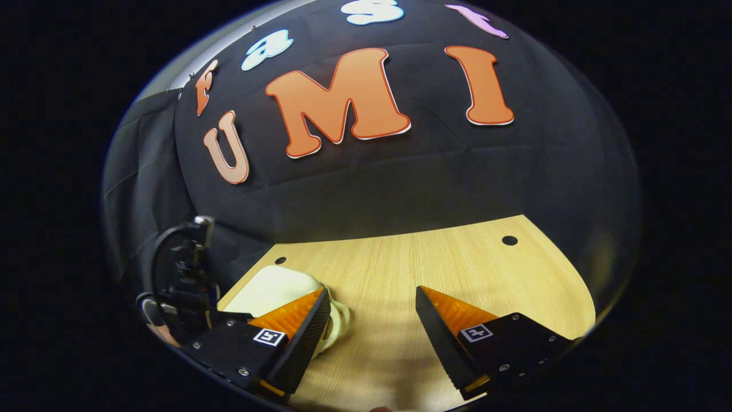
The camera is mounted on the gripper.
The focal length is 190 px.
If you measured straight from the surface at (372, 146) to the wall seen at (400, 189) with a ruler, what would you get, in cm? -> It comes to 16.5 centimeters.
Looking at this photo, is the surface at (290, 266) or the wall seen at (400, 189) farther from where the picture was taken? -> The surface at (290, 266) is deeper.
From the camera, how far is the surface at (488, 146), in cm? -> The camera is 40.4 centimeters from the surface at (488, 146).
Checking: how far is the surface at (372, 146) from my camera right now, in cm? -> It's about 45.8 centimeters away.
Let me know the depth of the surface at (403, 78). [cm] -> It's about 33.9 centimeters away.
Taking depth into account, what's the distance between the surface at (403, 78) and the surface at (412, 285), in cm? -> approx 59.7 centimeters
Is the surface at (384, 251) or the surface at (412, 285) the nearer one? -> The surface at (412, 285) is nearer.
